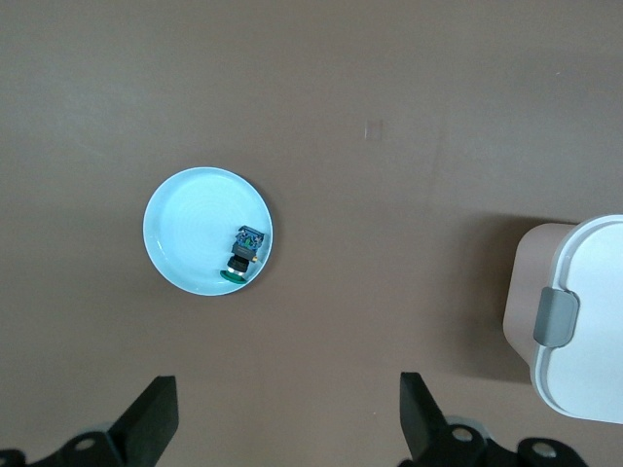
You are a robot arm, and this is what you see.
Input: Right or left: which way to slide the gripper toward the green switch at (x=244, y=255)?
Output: For the green switch at (x=244, y=255), it's left.
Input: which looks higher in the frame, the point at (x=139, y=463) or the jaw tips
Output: The jaw tips are higher in the frame.
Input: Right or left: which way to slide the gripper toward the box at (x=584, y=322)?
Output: For the box at (x=584, y=322), it's right.
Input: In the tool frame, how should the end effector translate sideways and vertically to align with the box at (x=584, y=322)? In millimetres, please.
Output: It's 305mm right and 52mm down.
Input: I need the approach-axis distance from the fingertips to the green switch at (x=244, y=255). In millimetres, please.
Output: Still 362mm.
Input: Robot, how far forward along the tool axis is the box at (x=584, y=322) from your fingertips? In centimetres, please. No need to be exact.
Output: Roughly 24cm ahead of the tips.
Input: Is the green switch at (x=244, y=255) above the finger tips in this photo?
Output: Yes.
